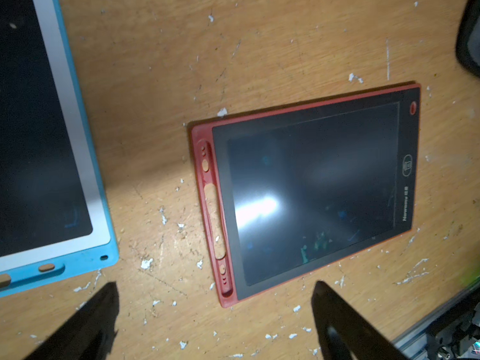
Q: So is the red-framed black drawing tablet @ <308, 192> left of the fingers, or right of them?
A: right
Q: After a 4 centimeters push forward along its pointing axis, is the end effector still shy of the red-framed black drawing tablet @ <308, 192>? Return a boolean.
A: True
